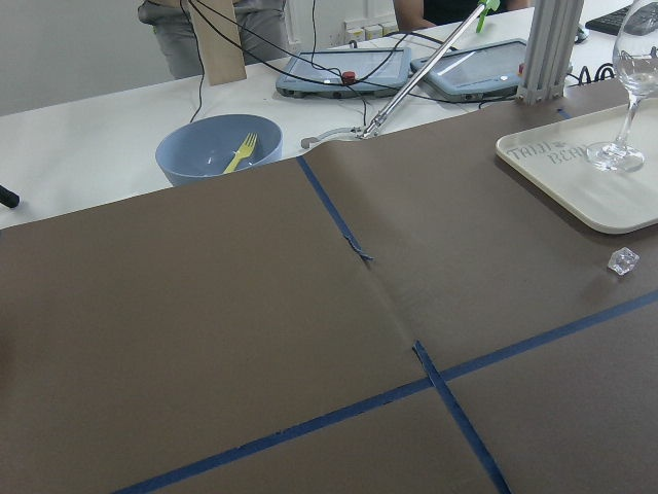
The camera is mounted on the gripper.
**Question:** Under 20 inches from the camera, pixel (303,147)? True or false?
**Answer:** False

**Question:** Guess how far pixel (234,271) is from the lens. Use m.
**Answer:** In camera coordinates, pixel (234,271) has a depth of 0.512 meters.

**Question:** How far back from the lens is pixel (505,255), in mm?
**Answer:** The distance between the lens and pixel (505,255) is 496 millimeters.

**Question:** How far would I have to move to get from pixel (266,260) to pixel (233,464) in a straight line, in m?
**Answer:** The direct distance between pixel (266,260) and pixel (233,464) works out to 0.221 meters.

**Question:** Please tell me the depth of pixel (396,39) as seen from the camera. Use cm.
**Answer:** Pixel (396,39) appears at a camera distance of 125.0 centimeters.

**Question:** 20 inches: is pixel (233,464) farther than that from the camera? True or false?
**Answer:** False

